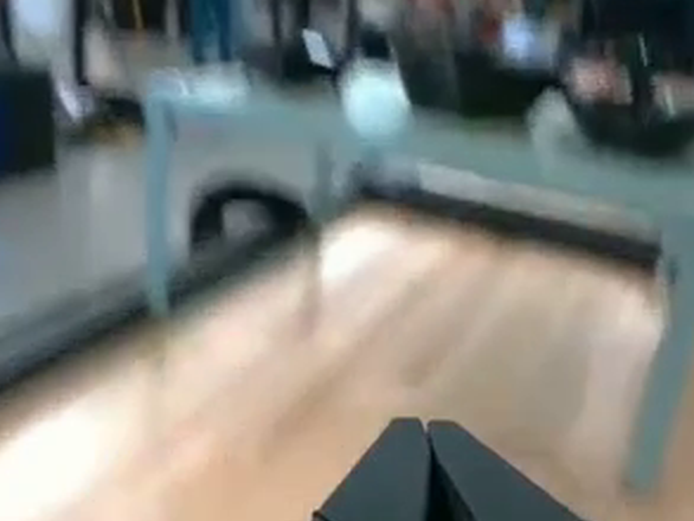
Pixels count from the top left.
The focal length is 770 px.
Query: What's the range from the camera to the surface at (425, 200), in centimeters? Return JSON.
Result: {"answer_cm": 82.3}
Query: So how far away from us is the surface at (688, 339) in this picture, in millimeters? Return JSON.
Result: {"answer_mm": 355}
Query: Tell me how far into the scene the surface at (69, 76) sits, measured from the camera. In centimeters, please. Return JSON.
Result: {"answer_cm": 491.3}
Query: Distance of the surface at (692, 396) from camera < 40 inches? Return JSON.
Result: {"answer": true}
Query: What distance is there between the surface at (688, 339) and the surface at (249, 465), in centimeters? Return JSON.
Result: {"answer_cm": 21.8}
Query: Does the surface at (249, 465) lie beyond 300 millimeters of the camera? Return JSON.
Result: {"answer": true}
